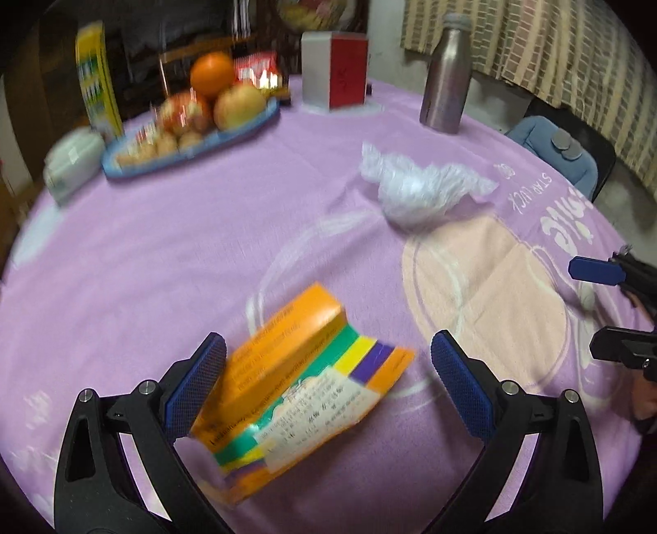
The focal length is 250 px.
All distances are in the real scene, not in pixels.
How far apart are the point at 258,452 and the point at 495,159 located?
431 millimetres

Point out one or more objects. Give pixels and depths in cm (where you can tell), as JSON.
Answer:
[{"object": "crumpled white plastic bag", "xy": [419, 189], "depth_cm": 16.1}, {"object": "orange flattened carton", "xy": [296, 382], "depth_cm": 10.9}, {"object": "blue chair cushion", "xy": [554, 152]}]

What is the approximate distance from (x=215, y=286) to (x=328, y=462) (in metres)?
0.125

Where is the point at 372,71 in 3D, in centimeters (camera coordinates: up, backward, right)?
(129.1, -132.9, 29.4)

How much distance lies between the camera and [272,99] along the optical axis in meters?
0.360

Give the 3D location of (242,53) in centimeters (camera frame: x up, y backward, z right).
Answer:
(106.1, -89.1, -43.5)

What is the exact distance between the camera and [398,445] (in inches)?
3.88

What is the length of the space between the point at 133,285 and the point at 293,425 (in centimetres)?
15.6

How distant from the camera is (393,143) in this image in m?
0.300

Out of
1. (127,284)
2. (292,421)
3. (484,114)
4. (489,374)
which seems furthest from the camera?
(484,114)

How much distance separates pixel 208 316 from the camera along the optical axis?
5.56 inches

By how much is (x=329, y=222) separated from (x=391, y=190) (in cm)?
5.3

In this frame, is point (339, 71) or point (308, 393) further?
point (339, 71)

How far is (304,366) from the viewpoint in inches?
4.40

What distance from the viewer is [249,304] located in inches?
5.83

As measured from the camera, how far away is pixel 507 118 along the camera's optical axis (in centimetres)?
79.9

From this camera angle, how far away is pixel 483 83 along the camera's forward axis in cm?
78.8

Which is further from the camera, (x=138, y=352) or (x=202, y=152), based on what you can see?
(x=202, y=152)
